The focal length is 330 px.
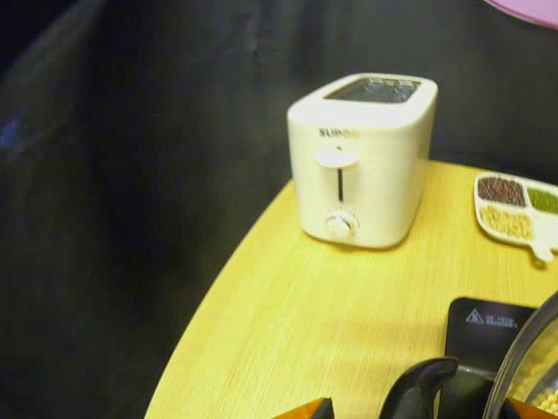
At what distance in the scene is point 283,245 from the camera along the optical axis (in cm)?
35.4

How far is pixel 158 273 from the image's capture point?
1.595ft

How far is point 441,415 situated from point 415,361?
2.63 inches

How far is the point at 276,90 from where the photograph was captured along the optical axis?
51.5 centimetres

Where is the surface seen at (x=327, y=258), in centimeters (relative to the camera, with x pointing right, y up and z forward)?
(4.9, -5.7, 32.5)

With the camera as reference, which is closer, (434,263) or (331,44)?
(434,263)

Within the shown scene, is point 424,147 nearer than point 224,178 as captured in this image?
Yes

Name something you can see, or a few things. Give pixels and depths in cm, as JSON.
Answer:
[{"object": "black induction cooktop", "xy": [489, 318], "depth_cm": 18.5}, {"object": "wooden table", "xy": [275, 325], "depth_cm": 27.0}, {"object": "white toaster", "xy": [361, 158], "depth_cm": 26.8}]

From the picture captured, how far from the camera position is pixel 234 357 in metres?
0.251

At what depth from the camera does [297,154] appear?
0.297 meters

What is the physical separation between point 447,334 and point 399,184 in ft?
0.510

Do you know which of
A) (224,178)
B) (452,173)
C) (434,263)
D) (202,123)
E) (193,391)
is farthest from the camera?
(224,178)

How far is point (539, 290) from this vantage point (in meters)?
0.233

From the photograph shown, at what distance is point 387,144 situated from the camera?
0.827 feet

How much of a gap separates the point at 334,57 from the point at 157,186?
327mm

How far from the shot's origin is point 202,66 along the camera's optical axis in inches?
17.77

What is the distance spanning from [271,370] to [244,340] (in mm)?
41

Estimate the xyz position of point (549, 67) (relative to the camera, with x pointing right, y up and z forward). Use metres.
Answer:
(0.321, 0.252, 0.291)
